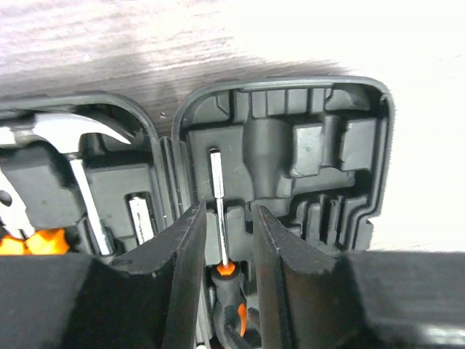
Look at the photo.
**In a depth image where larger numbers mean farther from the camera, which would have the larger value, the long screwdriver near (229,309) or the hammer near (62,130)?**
The long screwdriver.

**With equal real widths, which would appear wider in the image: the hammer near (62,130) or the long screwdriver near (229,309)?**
The hammer.

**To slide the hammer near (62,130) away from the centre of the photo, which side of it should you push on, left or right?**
Right.

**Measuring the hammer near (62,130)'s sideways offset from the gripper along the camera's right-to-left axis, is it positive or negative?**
Positive.

